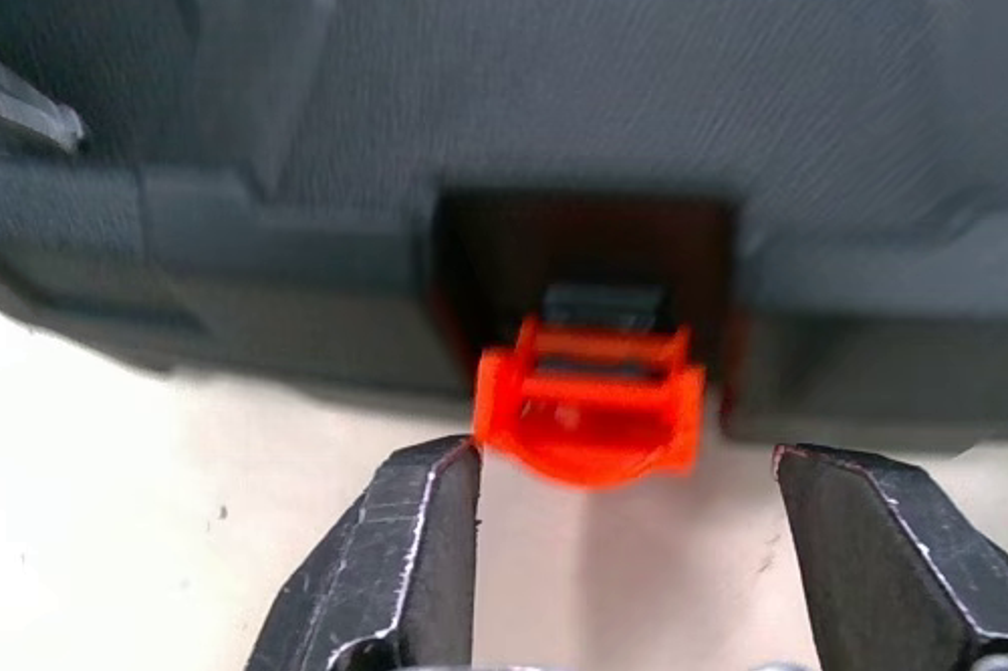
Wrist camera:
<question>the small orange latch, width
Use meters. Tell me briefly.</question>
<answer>I'd estimate 0.027 meters.</answer>
